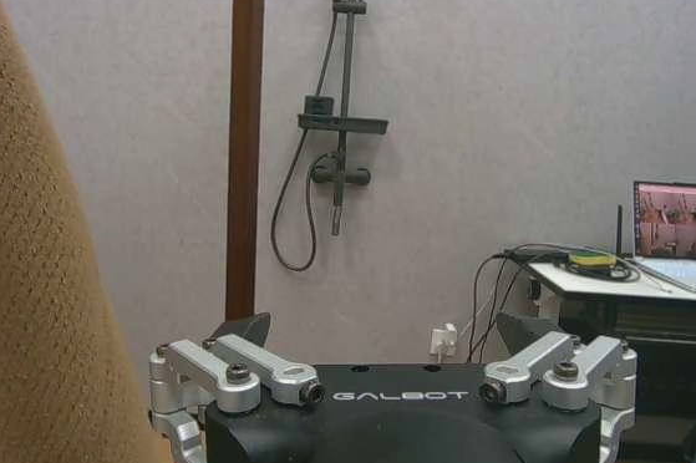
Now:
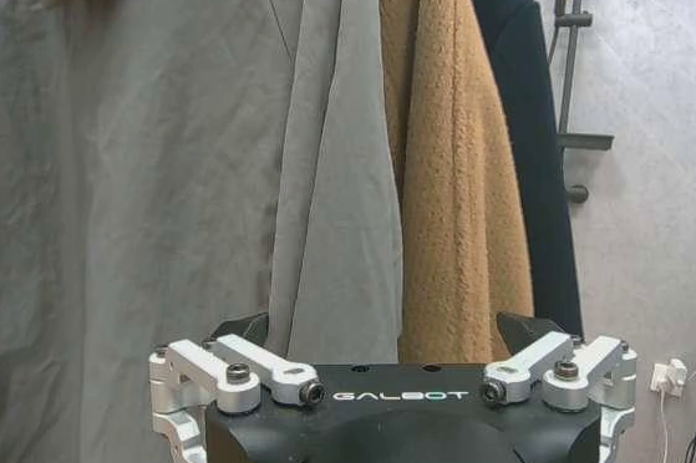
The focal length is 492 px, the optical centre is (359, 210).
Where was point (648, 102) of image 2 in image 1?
[418, 90]
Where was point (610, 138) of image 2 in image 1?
[385, 123]
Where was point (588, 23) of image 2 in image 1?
[363, 10]
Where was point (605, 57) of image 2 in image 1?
[380, 46]
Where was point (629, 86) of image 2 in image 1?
[402, 74]
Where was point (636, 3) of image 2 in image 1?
out of view
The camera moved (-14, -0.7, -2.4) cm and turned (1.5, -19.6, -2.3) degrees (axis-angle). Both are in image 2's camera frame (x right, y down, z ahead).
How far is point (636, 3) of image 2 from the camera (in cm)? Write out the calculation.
Same point in image 1: out of view, so can't triangulate
Estimated depth ≈ 145.9 cm
